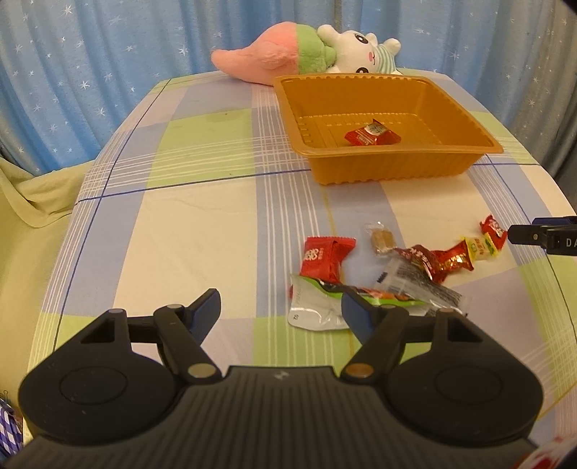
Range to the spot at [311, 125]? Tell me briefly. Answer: About 38.1 cm.
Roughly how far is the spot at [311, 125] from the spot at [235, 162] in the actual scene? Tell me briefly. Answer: I'd say 13.1 cm.
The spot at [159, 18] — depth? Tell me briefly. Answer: Maybe 48.0 cm.
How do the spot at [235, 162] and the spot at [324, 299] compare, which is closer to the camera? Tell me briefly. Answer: That's the spot at [324, 299].
